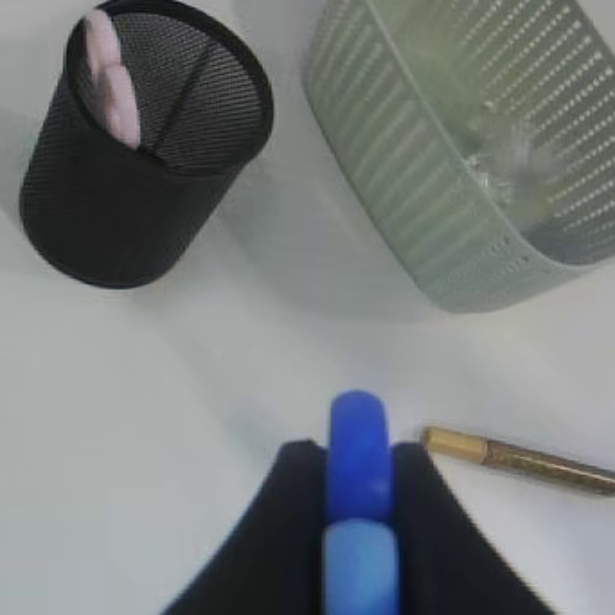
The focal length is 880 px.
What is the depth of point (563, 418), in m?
0.494
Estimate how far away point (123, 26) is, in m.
0.353
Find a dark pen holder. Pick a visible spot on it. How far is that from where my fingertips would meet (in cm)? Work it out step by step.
Where the fingertips would meet: at (355, 503), depth ≈ 12.0 cm
Dark pen holder: at (114, 211), depth ≈ 34.7 cm
Ahead = object depth − fingertip depth = 34.7 − 12.0 = 22.7 cm
Right of the fingertips ≈ -9.1 cm
Down from the fingertips ≈ -5.5 cm
Total distance = √(ahead² + right² + down²) = √(22.7² + (-9.1)² + (-5.5)²) = 25.1 cm
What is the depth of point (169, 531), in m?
0.367
